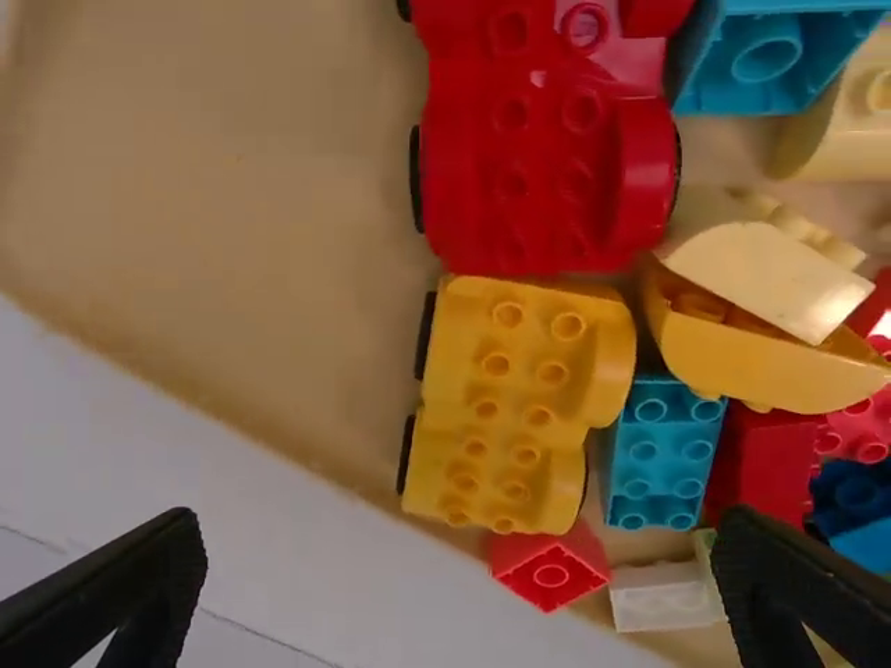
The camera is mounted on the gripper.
Input: How far away from the viewer does the yellow curved block sit?
(A) 8.2 inches
(B) 5.6 inches
Output: B
Input: Check the distance from my fingertips to the teal brick.
(A) 0.7 inches
(B) 2.2 inches
(C) 4.1 inches
(D) 1.2 inches
Output: C
Input: Which horizontal and vertical shift centers the end effector on the yellow curved block?
(A) left by 3.2 inches, then up by 0.2 inches
(B) right by 3.2 inches, then up by 0.2 inches
Output: B
